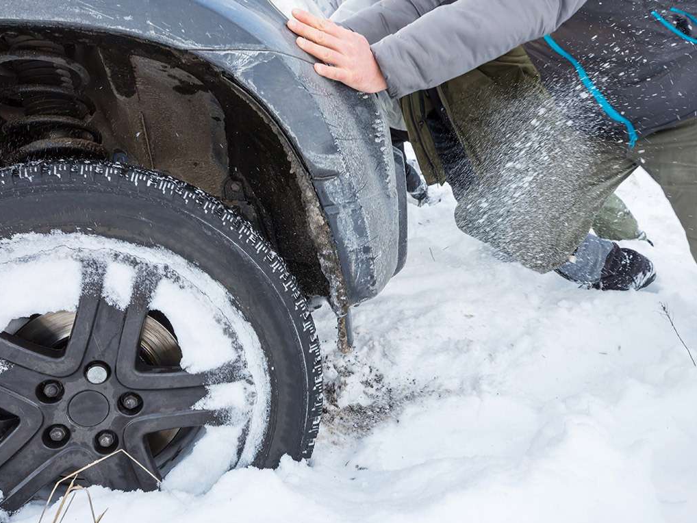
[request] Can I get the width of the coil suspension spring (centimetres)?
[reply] 15cm
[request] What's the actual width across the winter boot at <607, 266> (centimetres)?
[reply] 13cm
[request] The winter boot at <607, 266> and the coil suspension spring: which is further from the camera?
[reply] the winter boot
